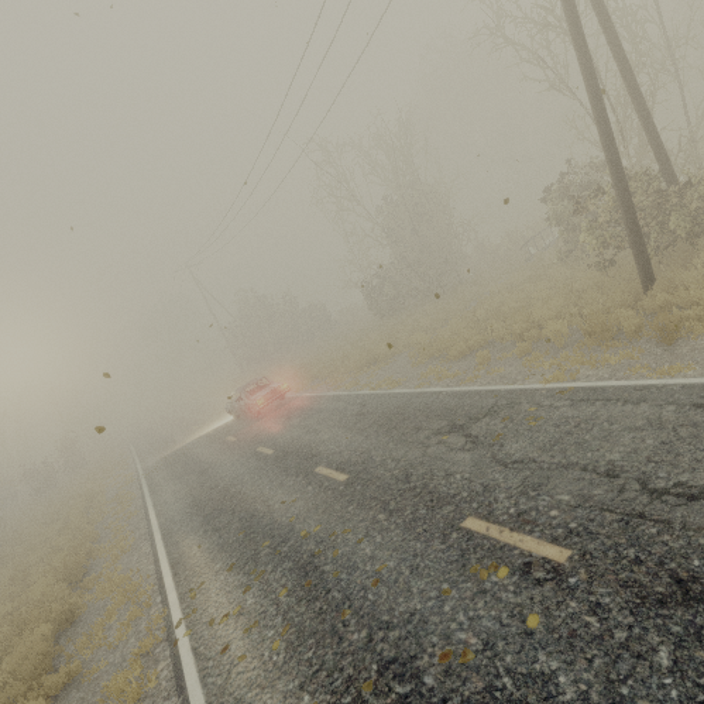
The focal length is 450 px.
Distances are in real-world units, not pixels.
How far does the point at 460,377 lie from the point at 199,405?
3216cm

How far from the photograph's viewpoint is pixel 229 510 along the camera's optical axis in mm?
10480

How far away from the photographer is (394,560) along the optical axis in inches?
218

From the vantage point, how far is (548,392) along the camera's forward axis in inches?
315

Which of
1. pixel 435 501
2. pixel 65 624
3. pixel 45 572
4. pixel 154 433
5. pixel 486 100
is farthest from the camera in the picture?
pixel 486 100

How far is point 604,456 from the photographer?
5405 millimetres

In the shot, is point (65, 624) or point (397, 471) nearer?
point (397, 471)

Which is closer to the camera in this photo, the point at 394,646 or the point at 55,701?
the point at 394,646

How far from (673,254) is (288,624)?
12.2 metres

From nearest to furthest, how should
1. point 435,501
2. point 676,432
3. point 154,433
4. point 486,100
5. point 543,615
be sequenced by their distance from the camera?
point 543,615 < point 676,432 < point 435,501 < point 154,433 < point 486,100

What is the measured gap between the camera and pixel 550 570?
13.7ft

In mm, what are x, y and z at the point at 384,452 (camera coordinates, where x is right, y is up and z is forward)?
(663, -2037, 8956)

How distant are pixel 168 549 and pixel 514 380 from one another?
877cm

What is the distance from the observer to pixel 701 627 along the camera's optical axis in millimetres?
3041

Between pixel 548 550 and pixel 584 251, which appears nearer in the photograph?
pixel 548 550

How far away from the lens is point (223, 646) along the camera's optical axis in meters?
5.79

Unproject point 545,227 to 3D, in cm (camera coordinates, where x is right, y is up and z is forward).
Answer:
(1126, 713, 2648)

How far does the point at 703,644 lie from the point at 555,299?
1129cm

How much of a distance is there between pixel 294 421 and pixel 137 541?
5.84 metres
